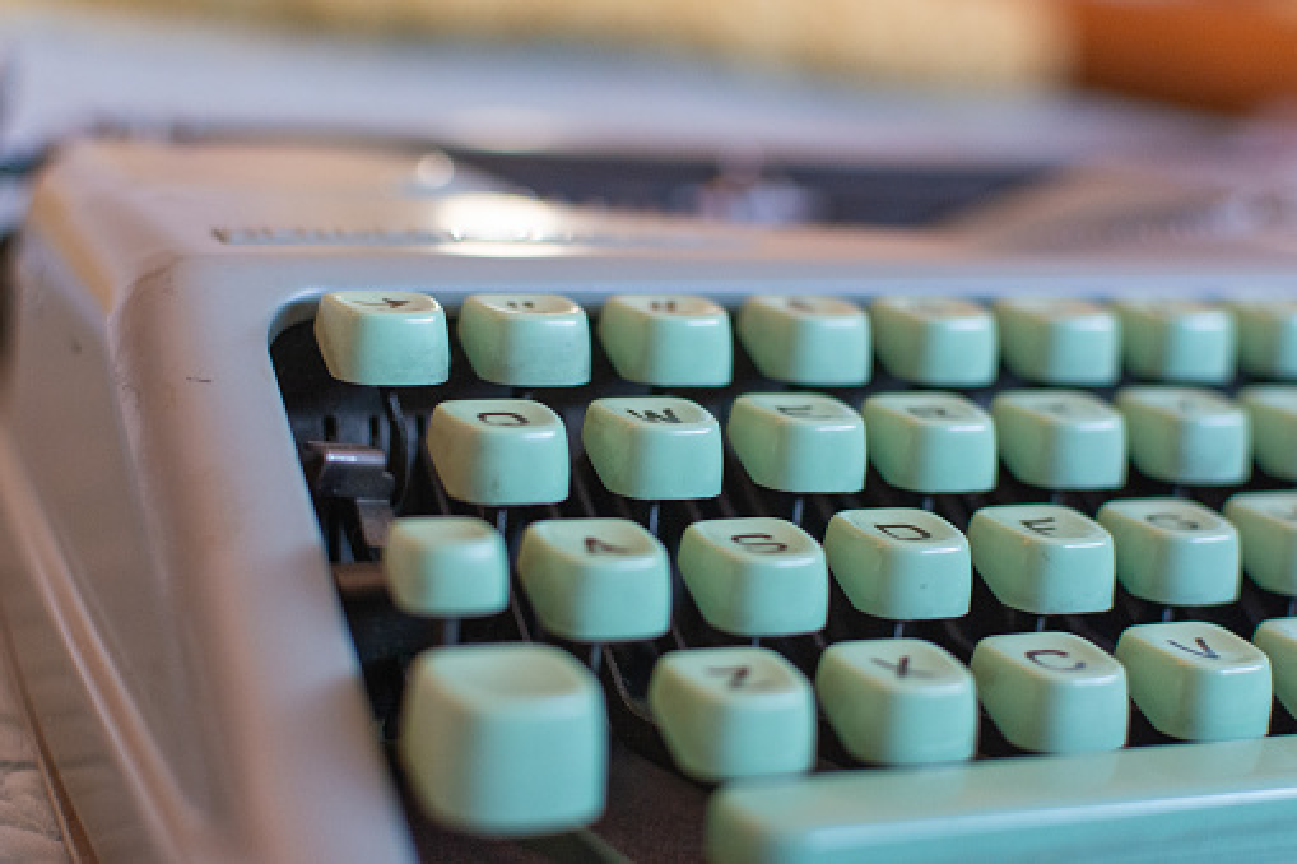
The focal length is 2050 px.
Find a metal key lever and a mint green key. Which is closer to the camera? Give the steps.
Metal key lever: at (352, 490), depth ≈ 23.0 cm
Mint green key: at (505, 740), depth ≈ 18.7 cm
Depths: 18.7 < 23.0
Closer: mint green key
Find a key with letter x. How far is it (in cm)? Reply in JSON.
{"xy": [898, 702], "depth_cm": 21.0}
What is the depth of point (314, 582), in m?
0.207
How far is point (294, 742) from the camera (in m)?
0.195
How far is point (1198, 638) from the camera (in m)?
0.240
